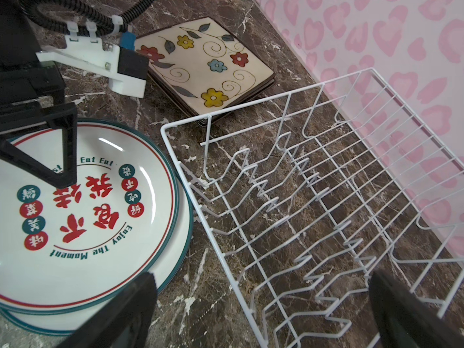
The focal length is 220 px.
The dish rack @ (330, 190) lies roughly thirty-six centimetres from the fingertips.
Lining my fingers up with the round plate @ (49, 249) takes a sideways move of twenty-three centimetres left.
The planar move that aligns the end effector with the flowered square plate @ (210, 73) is ten centimetres left and three centimetres up.
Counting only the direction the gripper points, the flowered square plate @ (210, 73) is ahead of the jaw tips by thirty-nine centimetres.
